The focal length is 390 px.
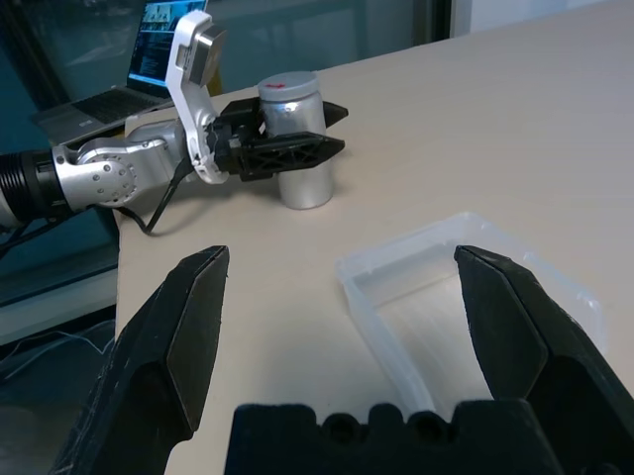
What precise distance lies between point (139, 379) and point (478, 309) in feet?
0.282

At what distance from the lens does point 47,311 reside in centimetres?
136.0

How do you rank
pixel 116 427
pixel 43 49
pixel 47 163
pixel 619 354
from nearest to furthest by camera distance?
pixel 116 427
pixel 619 354
pixel 47 163
pixel 43 49

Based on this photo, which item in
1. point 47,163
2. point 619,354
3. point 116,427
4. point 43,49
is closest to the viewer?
point 116,427

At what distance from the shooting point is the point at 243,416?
0.200 ft

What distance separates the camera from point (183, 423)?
0.085 metres

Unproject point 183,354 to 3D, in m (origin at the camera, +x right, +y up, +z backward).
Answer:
(-0.027, -0.026, -0.085)

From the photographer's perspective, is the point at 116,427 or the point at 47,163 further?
the point at 47,163

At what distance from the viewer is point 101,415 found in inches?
2.65

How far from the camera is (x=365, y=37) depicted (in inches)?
57.71

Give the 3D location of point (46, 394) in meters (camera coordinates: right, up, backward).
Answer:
(-0.815, -0.487, -1.202)

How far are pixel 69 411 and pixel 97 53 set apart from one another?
115.2cm

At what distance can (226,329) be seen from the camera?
27.3cm

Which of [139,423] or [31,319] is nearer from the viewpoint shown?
[139,423]

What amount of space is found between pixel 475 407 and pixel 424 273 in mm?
216

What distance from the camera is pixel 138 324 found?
85 millimetres

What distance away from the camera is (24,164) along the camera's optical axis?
33.1 cm

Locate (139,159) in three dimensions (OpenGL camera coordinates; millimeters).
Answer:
(-154, 70, -353)

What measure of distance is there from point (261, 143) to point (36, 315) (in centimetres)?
141.9

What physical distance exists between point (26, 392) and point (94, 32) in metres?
1.133

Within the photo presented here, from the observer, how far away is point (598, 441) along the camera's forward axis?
0.218 ft

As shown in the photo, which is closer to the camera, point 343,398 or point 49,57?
point 343,398

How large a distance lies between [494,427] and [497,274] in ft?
0.162
